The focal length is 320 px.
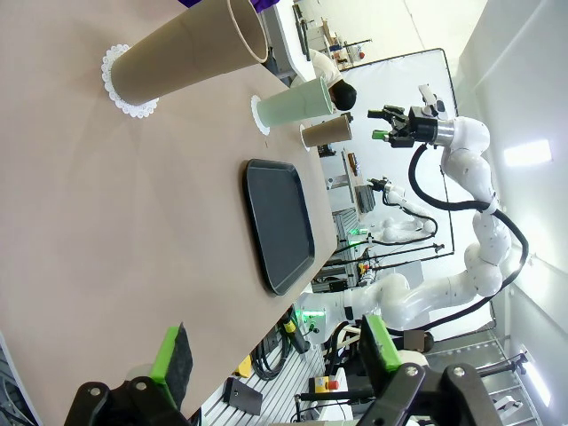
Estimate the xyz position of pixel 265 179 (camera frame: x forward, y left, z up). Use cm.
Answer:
(66.3, 2.7, 8.4)

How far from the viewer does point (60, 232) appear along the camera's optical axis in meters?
0.219

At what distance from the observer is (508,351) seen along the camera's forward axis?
261.5cm

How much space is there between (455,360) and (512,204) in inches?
72.20

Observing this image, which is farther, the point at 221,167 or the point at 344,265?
the point at 344,265

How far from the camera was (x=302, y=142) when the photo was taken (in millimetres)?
1078

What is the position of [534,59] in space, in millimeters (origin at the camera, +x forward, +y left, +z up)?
(2000, -2351, 1472)

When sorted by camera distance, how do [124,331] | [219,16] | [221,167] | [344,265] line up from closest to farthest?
[219,16] → [124,331] → [221,167] → [344,265]

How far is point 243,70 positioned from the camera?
0.682 m

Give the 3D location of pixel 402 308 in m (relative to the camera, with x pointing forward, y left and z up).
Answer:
(0.950, -0.395, -0.281)

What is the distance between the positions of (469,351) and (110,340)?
349.8 cm

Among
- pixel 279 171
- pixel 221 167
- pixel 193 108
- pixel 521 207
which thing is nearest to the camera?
pixel 193 108

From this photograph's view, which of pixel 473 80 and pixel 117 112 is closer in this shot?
pixel 117 112

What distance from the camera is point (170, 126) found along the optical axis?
0.389 metres

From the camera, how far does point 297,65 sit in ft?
4.478

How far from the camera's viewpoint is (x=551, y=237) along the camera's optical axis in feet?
7.489

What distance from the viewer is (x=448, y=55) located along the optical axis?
3.365 metres

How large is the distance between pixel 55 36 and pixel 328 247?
103.7 centimetres

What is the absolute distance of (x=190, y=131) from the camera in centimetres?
43.3

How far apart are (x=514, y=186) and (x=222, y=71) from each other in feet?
12.247

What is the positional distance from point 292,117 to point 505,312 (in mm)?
3623

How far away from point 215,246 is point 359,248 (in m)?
2.280
